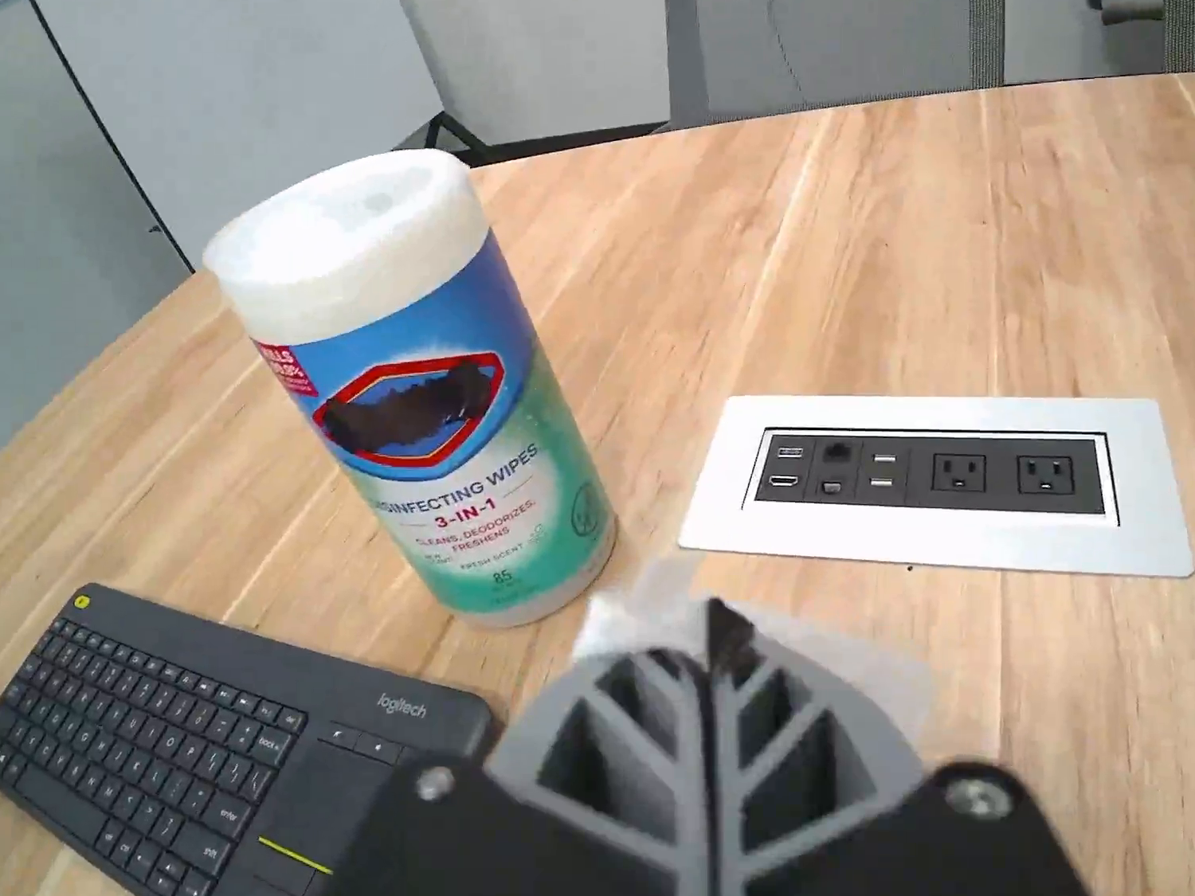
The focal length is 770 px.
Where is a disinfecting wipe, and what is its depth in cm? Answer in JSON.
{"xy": [368, 283], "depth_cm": 26.6}
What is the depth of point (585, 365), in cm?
55.7
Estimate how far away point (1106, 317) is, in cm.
47.0
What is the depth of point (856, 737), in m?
0.083
